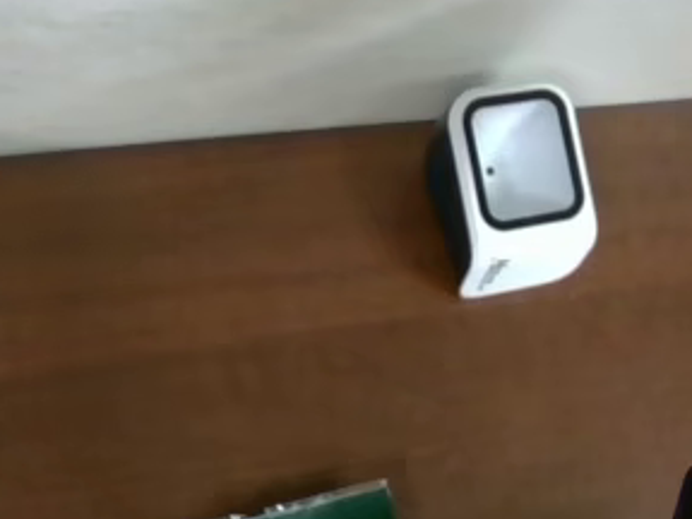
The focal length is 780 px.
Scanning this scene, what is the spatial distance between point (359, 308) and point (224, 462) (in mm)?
134

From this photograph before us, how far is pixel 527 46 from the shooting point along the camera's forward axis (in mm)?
528

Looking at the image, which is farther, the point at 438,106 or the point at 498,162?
the point at 438,106

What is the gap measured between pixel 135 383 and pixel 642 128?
43.4cm

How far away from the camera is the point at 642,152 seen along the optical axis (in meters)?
0.622

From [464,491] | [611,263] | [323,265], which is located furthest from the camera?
[611,263]

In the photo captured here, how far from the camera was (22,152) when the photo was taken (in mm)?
524

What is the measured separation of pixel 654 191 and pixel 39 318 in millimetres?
457

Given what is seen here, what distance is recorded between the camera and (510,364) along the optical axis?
1.754 feet

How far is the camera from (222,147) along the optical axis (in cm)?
55.4

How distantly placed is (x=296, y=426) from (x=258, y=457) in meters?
0.031

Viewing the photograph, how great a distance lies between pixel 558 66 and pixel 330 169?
0.583ft

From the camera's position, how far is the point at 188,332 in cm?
50.1

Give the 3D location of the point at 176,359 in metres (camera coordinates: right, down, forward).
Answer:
(-0.108, 0.063, 0.492)

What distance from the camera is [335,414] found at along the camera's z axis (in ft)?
1.637

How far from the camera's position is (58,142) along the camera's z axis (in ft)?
1.716

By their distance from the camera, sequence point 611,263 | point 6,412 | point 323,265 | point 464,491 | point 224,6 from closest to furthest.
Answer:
1. point 224,6
2. point 6,412
3. point 464,491
4. point 323,265
5. point 611,263

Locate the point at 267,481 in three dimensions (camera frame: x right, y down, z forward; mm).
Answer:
(-48, 135, 475)

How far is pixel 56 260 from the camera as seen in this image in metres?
0.501

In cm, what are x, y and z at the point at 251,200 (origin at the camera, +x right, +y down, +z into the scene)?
(-6.7, -4.1, 54.3)

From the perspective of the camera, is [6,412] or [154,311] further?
[154,311]

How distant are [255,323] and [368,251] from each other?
95 millimetres

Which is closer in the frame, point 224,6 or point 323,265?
point 224,6
